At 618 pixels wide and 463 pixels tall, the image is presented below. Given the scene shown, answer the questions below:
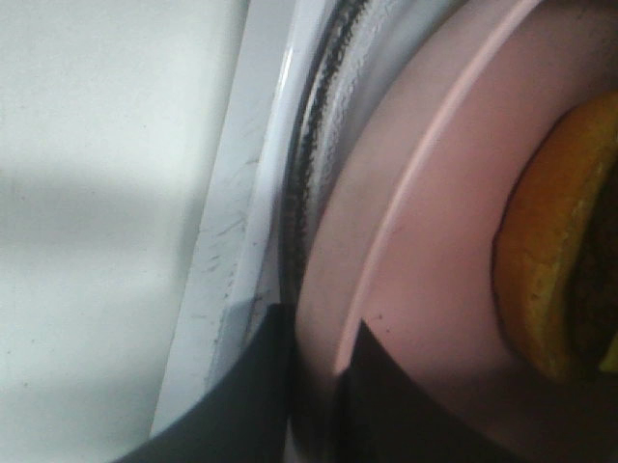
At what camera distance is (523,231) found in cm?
14.6

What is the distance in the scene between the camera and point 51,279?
0.148m

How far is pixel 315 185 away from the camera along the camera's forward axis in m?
0.127

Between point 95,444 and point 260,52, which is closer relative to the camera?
point 260,52

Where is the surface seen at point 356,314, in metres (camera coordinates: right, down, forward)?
(0.008, 0.018, 0.085)

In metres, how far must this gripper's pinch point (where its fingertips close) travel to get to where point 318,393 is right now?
0.030

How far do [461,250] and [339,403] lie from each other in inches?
2.91

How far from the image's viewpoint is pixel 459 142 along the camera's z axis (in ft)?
0.432

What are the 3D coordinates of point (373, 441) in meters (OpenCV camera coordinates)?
(0.008, 0.030, 0.063)

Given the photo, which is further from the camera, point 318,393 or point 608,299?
point 608,299

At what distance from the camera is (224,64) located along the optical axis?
162mm

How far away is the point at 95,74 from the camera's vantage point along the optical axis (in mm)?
141

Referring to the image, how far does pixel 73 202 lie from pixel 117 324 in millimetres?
44

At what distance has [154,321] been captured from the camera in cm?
16.9

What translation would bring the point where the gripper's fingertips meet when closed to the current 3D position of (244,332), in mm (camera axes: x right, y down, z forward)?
(-18, 2, 13)

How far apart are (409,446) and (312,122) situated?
0.083 metres

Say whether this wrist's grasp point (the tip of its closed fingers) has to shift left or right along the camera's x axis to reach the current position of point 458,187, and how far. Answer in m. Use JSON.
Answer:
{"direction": "right", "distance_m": 0.042}

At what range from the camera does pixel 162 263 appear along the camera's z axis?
0.166 m

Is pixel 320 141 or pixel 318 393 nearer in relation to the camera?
pixel 318 393

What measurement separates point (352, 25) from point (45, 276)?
0.376 feet

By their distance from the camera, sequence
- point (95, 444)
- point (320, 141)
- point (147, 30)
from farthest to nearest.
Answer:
1. point (95, 444)
2. point (147, 30)
3. point (320, 141)

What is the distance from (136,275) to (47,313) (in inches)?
1.08

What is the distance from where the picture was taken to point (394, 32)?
0.416ft

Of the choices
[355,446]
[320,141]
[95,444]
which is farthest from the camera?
[95,444]

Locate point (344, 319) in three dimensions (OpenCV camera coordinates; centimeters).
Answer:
(0.6, 1.9, 8.5)

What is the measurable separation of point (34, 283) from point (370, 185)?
0.370 feet

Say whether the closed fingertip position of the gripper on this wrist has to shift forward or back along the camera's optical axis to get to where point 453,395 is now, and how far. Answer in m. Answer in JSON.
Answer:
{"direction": "forward", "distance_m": 0.036}
